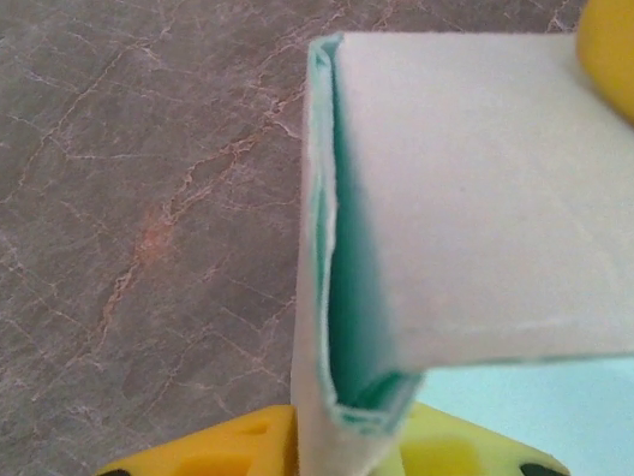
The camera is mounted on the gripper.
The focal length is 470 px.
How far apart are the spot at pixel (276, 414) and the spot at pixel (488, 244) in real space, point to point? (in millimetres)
47
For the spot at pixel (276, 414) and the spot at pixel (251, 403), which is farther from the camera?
spot at pixel (251, 403)
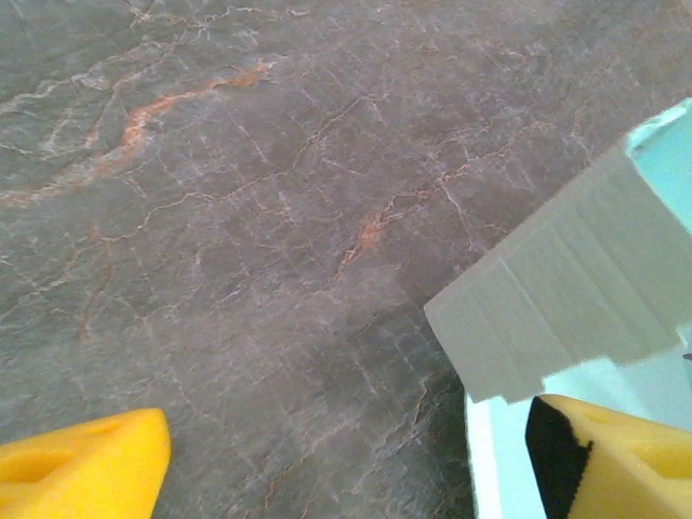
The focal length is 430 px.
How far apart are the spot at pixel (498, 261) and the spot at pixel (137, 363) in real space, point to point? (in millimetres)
126
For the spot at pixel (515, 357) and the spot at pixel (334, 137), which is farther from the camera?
spot at pixel (334, 137)
